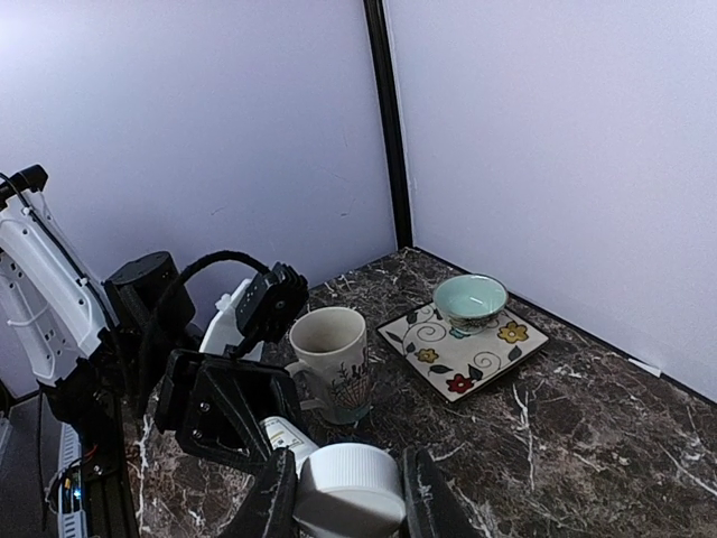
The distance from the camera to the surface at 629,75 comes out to three hundred sixty-two millimetres.
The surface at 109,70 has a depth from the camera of five hundred eight millimetres.
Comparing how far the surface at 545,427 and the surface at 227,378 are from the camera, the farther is the surface at 545,427.
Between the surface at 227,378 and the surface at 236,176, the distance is five hundred forty-nine millimetres.
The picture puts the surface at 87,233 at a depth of five hundred eighty-five millimetres.
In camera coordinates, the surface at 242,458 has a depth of two hundred four millimetres.
